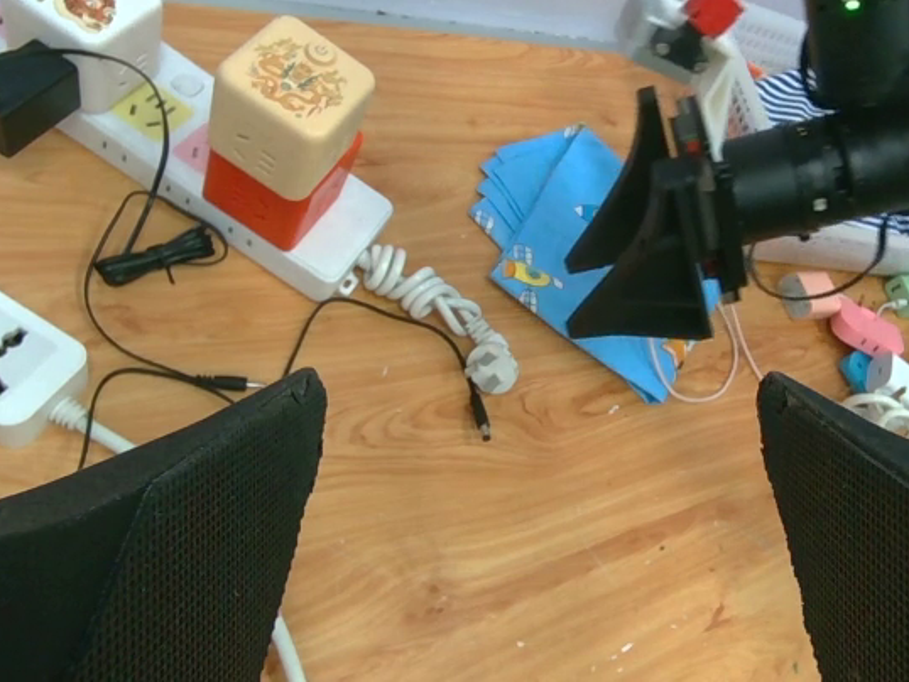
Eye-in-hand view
[request] If a scanner swept across the photo starting from its right edge, which would it reach first, the black plug near column 16, row 98 or the tiger cube near column 294, row 86?
[reply] the tiger cube
[request] Compared with the spot now at the image centre, does the tiger cube near column 294, row 86 slip out of the picture earlier or later when the camera turns left?
[reply] later
[request] Measuring sideways from the black plug near column 16, row 98, which edge of the frame, left or right, could a ruler reach only in the longest distance?
[reply] right
